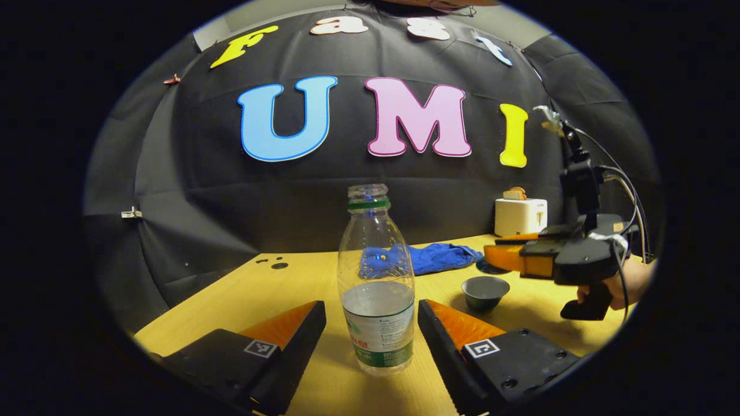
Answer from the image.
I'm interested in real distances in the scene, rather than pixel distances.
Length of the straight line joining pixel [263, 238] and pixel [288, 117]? 44.9 cm
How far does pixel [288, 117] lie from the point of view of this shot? 49.0 cm
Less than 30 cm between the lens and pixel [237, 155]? No
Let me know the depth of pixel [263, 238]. 59.5 cm
